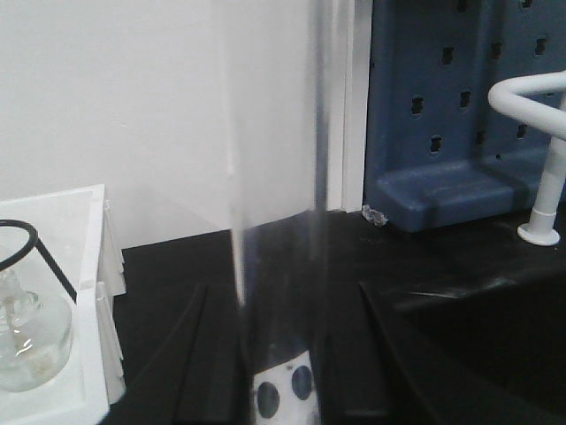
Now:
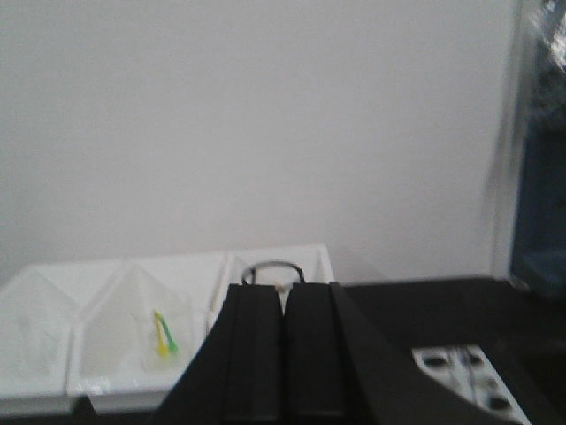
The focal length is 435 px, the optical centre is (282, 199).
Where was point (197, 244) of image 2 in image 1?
out of view
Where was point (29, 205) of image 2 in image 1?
out of view
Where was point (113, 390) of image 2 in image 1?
out of view
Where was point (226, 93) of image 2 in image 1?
out of view
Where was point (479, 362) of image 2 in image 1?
hidden
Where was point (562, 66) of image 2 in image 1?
out of view
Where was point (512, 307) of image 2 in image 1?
[367, 246]
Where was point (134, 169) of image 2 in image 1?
out of view
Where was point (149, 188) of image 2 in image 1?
out of view
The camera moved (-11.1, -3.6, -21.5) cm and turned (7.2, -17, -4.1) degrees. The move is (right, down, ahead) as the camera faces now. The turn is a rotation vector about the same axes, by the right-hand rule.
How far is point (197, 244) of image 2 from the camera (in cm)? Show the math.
Same point in image 1: out of view, so can't triangulate
Estimated depth ≈ 75.1 cm
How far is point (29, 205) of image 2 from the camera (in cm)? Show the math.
Same point in image 1: out of view, so can't triangulate
Estimated depth ≈ 72.3 cm
